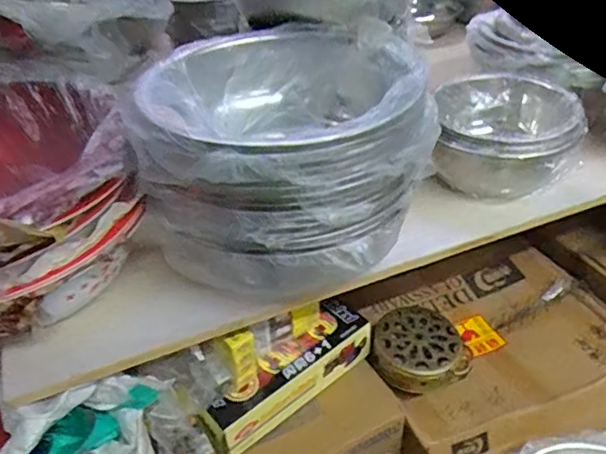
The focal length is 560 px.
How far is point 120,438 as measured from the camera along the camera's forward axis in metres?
0.707

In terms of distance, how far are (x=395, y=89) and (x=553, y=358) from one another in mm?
673

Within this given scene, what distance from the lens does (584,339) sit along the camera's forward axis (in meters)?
1.047

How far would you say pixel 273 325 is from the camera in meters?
0.840

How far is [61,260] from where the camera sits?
62.0 centimetres

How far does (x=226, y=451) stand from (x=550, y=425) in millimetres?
562

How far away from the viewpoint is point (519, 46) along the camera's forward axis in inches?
41.44

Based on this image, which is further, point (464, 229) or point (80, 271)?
point (464, 229)

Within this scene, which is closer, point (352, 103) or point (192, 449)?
point (192, 449)

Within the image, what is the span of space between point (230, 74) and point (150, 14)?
0.398 metres

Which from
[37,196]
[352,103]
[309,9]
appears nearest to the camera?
[37,196]

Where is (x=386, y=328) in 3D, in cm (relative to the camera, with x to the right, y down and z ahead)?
(14.3, 17.4, 95.5)

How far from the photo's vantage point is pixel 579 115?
86.6 cm

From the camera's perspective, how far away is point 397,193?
0.685 metres

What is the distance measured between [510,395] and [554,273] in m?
0.329

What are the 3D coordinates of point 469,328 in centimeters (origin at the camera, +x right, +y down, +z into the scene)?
(32.9, 20.0, 109.9)

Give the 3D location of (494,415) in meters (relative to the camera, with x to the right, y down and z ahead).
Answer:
(0.319, 0.315, 0.925)

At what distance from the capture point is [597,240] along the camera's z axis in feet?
3.900

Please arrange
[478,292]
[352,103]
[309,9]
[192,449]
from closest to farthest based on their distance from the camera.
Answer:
[192,449]
[352,103]
[309,9]
[478,292]

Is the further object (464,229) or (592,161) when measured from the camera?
(592,161)

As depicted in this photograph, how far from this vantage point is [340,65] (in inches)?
33.30

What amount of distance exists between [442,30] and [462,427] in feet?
4.277

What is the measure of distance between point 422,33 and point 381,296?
61.5 cm
